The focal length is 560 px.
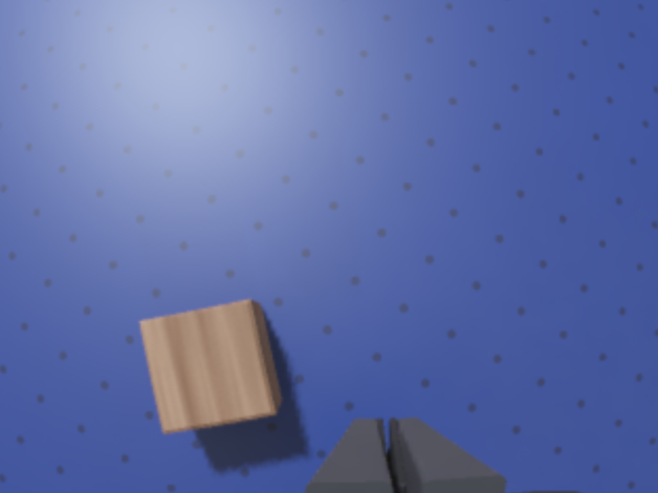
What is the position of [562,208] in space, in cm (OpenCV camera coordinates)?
(7.7, -1.2, 17.2)

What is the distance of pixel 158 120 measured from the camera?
0.566ft

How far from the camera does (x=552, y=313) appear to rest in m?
0.167

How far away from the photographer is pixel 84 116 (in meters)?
0.172

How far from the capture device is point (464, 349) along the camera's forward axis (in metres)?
0.165

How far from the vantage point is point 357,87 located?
0.176m

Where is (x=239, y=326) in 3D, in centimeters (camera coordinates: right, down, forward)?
(-2.2, 2.0, 13.5)

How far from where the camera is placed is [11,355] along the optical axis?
0.524ft

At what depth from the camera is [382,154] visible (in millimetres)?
173

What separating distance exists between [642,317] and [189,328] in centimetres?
14.4

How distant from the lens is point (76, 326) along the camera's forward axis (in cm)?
16.2
